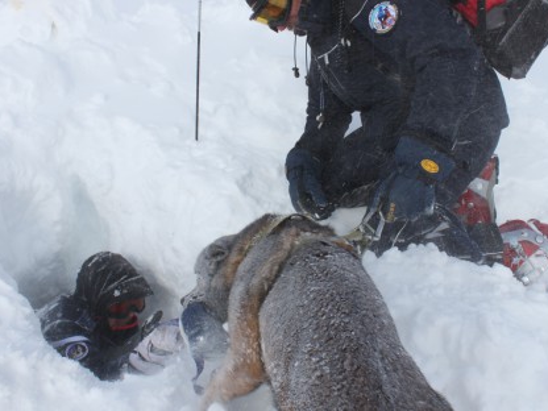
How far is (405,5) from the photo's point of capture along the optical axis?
2.74 metres

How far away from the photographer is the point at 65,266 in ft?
15.9

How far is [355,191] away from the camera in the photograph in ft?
12.9

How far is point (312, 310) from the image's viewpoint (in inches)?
75.2

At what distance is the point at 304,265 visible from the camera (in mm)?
2188

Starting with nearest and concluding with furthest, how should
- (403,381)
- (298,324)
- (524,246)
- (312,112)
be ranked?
1. (403,381)
2. (298,324)
3. (524,246)
4. (312,112)

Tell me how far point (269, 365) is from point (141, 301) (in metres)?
2.56

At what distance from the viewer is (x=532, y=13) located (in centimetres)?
282

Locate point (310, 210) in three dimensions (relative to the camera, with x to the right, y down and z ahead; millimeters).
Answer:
(261, 33, 3855)

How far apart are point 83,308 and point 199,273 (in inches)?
68.8

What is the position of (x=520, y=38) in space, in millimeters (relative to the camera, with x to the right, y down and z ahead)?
(1371, -928, 2888)

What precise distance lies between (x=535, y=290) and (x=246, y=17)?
17.4ft

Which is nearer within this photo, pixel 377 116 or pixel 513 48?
pixel 513 48

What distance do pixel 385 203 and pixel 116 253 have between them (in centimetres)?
259

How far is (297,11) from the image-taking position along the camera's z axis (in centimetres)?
294

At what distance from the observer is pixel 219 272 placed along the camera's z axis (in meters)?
2.83

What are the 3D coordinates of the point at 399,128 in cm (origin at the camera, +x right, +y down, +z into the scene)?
(85, -52, 357)

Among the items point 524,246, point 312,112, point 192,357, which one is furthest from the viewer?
point 312,112

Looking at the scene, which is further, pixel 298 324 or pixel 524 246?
pixel 524 246

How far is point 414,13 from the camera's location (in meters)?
2.74

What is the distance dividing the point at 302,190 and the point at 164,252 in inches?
50.1

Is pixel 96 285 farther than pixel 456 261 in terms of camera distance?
Yes

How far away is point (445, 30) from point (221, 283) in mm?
1742
